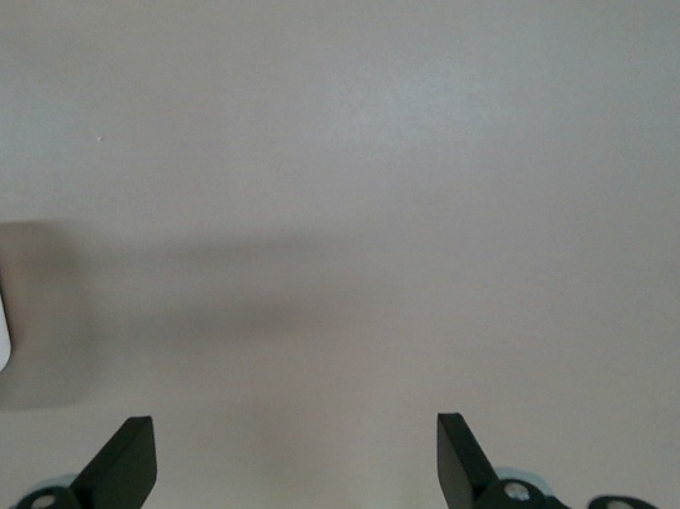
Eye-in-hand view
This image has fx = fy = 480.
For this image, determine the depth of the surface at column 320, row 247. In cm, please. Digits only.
60.2
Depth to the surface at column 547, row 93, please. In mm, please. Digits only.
567
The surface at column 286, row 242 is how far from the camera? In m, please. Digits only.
0.600
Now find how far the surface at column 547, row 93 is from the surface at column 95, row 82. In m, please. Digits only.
0.538
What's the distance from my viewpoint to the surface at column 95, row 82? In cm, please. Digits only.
56.2
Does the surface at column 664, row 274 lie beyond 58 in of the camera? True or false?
False.
